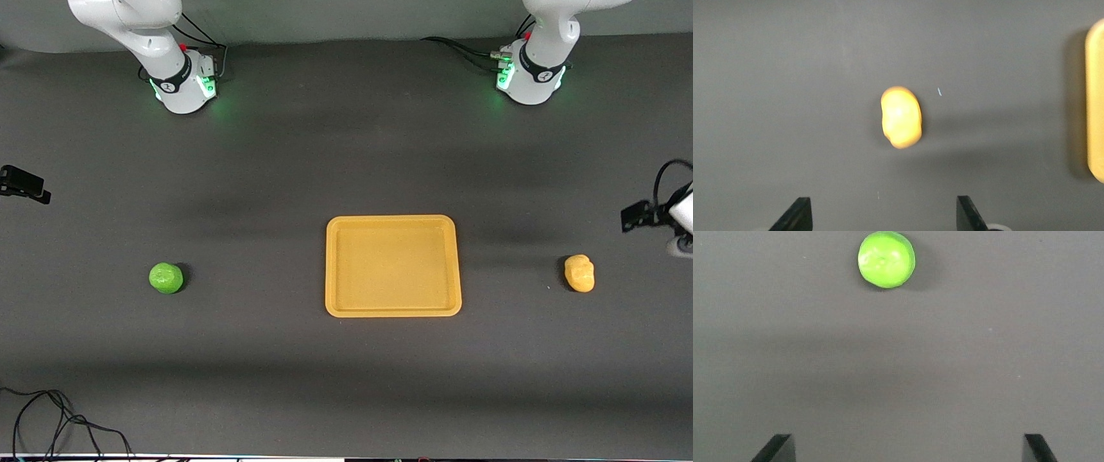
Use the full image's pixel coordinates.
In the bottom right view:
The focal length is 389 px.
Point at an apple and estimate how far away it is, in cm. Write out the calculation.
Pixel: (887, 258)
Edge pixels: (857, 259), (915, 259)
Apparent size = 915 - 857 = 58 px
Real size ≈ 7.6 cm
Depth = focal length × real size / apparent size = 389 × 7.6 / 58 = 51.0 cm
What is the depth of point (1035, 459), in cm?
12.7
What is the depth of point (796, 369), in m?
0.60
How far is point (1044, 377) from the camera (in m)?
0.59
